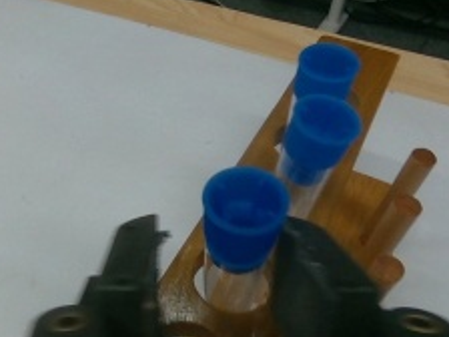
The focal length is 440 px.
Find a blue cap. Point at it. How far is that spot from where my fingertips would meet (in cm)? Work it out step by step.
Where the fingertips would meet: at (208, 255), depth: about 11.2 cm
Blue cap: at (247, 197), depth: about 7.9 cm
Ahead = object depth - fingertip depth = 7.9 - 11.2 = -3.3 cm
Right of the fingertips: about 0.5 cm
Down from the fingertips: about -1.2 cm
Distance = sqrt(ahead^2 + right^2 + down^2) = sqrt((-3.3)^2 + 0.5^2 + (-1.2)^2) = 3.5 cm
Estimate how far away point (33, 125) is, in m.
0.291
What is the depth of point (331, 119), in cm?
10.5
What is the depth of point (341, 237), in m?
0.215
